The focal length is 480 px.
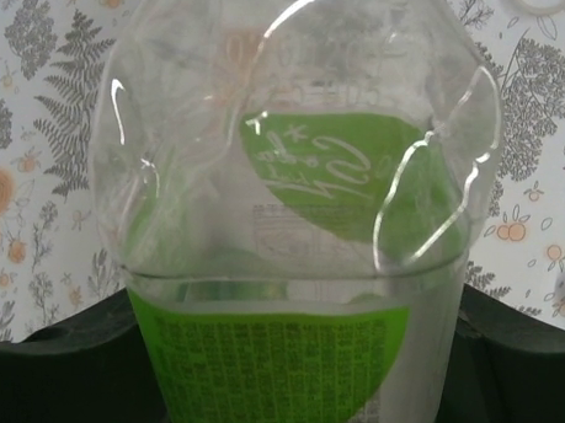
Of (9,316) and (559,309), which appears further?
(9,316)

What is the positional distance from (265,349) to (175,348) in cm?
1.4

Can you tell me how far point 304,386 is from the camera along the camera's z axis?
7.1cm

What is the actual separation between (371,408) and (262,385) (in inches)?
0.68

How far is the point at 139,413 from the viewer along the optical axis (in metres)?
0.078

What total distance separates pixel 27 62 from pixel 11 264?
176 millimetres

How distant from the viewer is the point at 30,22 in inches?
16.64

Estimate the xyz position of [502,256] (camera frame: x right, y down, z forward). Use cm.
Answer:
(13.7, 2.8, 29.5)

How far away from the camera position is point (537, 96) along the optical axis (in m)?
0.293

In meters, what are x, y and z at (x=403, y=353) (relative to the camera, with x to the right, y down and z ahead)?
(0.017, 0.020, 0.070)

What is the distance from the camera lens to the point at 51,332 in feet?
0.250

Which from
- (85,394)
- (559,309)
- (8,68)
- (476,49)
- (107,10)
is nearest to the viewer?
(85,394)

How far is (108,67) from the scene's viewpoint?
0.384 metres

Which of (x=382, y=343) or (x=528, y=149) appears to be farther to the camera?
(x=528, y=149)

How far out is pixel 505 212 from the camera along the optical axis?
29.6 cm

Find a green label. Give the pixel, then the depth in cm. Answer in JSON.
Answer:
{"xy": [270, 374], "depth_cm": 7.0}

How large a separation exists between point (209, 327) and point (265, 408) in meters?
0.017

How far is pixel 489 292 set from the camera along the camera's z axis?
29.6 cm
